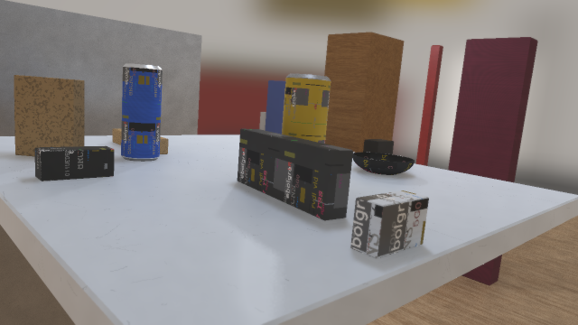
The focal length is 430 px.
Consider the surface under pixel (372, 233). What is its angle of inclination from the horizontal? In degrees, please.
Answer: 90
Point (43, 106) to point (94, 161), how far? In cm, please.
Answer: 15
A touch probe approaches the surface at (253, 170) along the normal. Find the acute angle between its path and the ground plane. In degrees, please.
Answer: 0
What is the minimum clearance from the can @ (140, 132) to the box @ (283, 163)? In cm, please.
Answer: 16
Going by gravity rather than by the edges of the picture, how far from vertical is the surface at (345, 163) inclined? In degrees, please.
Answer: 0
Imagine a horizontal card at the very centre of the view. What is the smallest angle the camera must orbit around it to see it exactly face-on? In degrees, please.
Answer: 81
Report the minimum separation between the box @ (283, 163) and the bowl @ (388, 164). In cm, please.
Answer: 19
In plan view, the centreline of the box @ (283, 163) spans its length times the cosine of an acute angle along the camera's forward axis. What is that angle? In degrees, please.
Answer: 35
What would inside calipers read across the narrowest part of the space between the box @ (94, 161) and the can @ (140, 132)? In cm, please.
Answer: 9
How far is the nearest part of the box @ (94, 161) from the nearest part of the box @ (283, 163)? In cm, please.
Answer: 14
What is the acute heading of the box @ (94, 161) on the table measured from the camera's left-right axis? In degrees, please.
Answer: 43
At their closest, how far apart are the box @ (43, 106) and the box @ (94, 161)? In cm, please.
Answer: 9
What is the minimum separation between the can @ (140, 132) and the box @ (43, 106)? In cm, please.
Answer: 5
